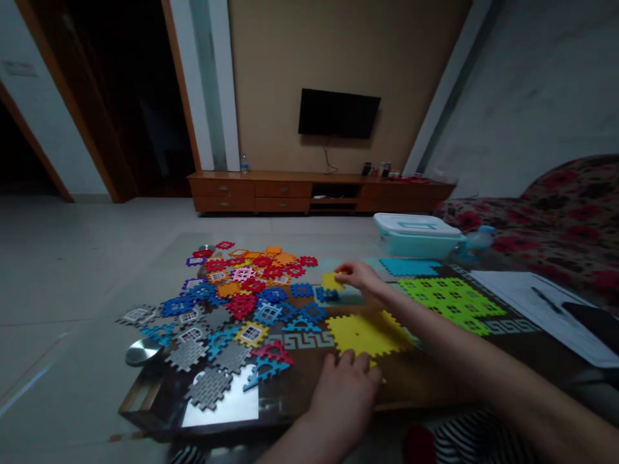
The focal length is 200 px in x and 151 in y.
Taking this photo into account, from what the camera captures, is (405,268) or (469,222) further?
(469,222)

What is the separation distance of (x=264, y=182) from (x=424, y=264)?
1.550 m

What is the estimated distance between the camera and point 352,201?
203.8 centimetres

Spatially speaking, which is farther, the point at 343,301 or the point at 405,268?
the point at 405,268

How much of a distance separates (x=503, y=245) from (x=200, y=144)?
7.627 ft

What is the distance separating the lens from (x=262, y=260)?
601 millimetres

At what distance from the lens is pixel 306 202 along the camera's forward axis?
196.9cm

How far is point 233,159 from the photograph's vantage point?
1.863 m

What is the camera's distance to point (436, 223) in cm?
74.4

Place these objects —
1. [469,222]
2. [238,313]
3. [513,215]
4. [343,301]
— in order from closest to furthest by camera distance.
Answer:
[238,313], [343,301], [469,222], [513,215]

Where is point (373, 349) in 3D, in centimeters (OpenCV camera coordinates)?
(11.3, 27.8, 37.8)

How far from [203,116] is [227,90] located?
1.049 feet

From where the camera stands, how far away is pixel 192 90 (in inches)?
56.86

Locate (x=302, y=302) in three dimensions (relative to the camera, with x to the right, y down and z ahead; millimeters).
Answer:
(-18, 213, 471)

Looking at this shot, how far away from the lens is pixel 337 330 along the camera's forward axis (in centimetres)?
41.2

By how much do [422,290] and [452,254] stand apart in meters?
0.288

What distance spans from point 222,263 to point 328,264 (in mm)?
315

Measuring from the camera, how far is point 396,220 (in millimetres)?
737

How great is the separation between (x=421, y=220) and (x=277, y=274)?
0.569 m

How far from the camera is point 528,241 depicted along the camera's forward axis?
3.496ft

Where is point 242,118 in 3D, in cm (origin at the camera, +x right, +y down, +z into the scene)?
(-57.3, -129.2, 168.8)

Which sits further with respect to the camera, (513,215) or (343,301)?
(513,215)

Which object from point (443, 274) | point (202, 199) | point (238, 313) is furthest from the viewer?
point (202, 199)
